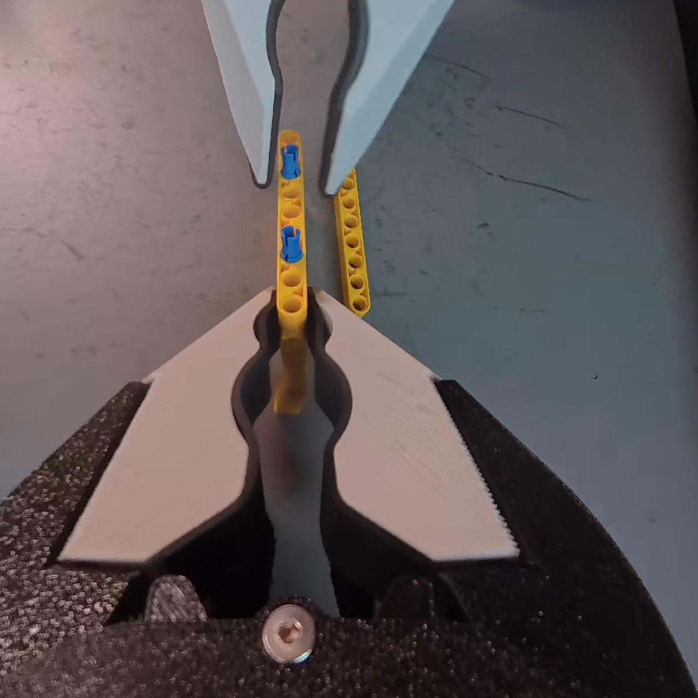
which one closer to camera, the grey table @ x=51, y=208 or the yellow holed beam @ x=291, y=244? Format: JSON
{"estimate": "yellow holed beam"}
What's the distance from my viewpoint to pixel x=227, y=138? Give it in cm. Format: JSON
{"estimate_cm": 17.4}
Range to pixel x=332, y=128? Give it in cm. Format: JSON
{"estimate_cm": 12.5}
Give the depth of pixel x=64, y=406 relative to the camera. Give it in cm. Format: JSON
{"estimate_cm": 13.4}
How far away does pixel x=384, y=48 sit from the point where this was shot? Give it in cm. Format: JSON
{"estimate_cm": 11.3}
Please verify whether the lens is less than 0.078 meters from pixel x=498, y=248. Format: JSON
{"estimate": false}
